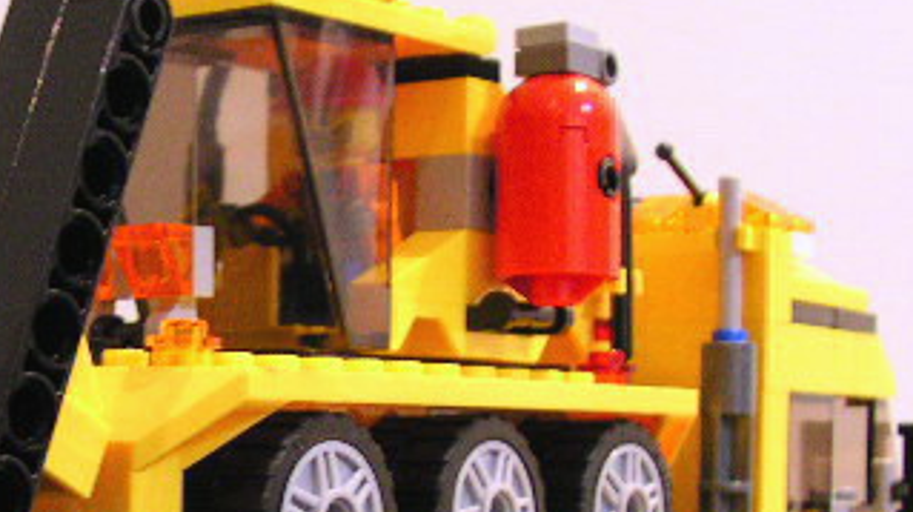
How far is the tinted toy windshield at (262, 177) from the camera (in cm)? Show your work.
Edges: (264, 12), (264, 328)
Actual span: about 3.9 cm
Span in the image = 328 - 12 = 316 px
Focal length: about 2270 px
Distance from the camera = focal length * actual span / span in the image = 2270 * 3.9 / 316 = 28.0 cm
